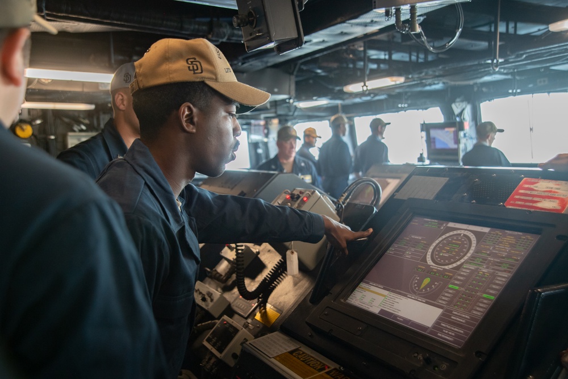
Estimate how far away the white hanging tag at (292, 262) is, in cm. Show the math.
Edges: (291, 249), (293, 276)
True span ≈ 11.5 cm
Apparent span = √((293 - 291)² + (276 - 249)²) = 27 px
Focal length ≈ 440 px
Depth = focal length · true span / apparent span = 440 · 11.5 / 27 = 187.4 cm
